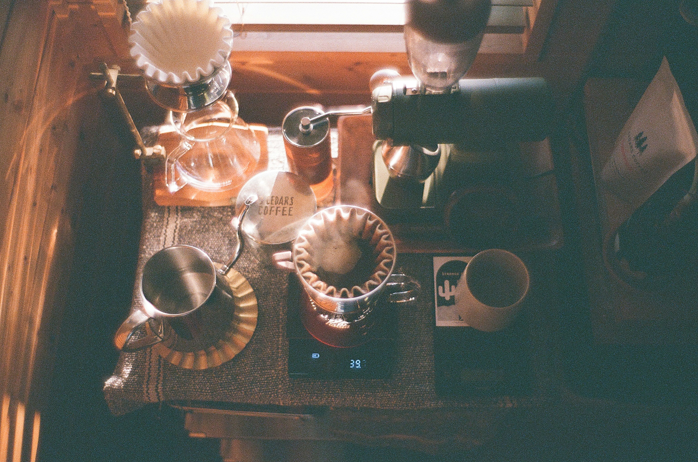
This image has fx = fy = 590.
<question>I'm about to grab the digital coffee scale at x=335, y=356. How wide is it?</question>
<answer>5.3 inches</answer>
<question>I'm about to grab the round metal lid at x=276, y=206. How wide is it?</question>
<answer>4.0 inches</answer>
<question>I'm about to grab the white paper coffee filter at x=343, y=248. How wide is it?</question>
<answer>4.2 inches</answer>
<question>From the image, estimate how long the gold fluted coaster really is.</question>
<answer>5.4 inches</answer>
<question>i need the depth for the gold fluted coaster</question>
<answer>28.7 inches</answer>
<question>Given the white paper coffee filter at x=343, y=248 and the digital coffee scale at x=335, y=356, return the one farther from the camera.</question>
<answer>The digital coffee scale</answer>
